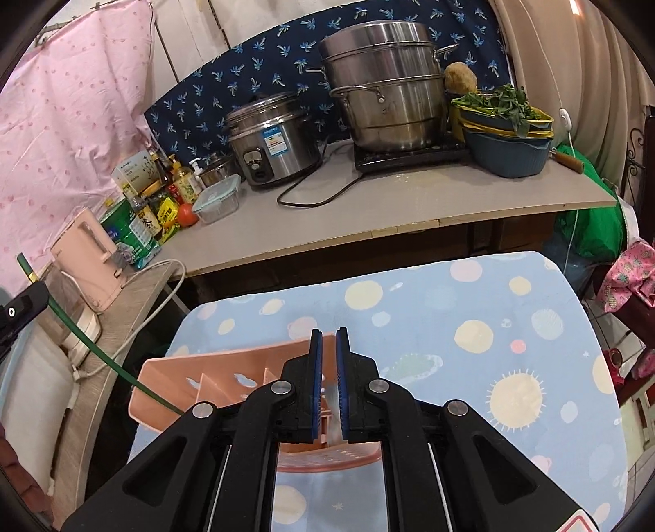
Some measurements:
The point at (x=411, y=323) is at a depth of twelve inches.
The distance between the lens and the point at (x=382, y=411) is three inches.
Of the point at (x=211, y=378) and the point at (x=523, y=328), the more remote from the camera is the point at (x=523, y=328).
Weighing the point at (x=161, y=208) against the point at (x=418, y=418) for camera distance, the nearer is the point at (x=418, y=418).
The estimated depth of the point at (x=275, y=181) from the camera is twenty-six inches.
